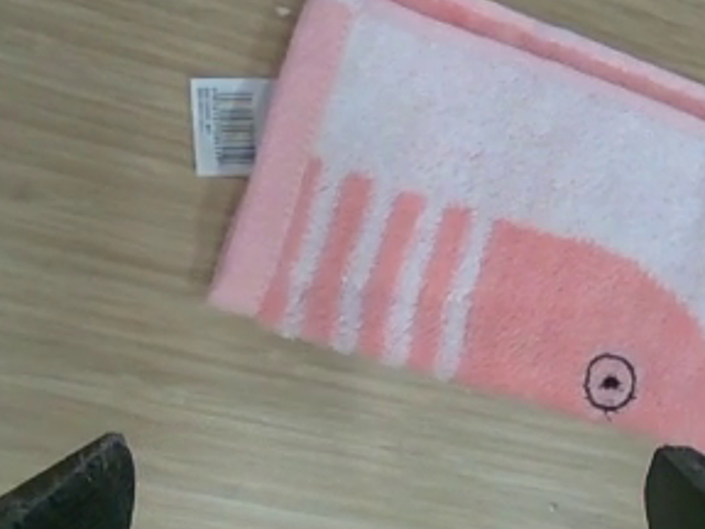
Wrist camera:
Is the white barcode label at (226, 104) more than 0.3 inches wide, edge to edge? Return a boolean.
True
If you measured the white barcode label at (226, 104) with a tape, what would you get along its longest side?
Approx. 1.2 inches
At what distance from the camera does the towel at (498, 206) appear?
Approx. 12.9 inches
